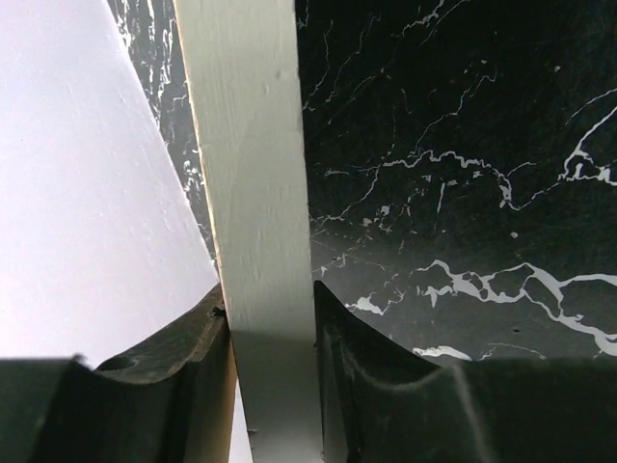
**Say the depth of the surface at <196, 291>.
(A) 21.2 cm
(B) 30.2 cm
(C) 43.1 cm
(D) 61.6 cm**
(D)

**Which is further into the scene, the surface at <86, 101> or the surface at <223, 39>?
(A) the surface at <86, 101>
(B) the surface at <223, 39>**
(A)

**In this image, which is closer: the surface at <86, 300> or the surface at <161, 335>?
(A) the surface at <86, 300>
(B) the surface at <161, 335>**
(B)

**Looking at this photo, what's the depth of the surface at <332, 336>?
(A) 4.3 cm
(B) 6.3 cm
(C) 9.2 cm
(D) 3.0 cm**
(C)

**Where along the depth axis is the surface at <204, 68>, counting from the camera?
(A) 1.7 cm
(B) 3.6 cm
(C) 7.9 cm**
(C)

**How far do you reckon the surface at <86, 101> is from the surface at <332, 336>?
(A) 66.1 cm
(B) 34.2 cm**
(A)

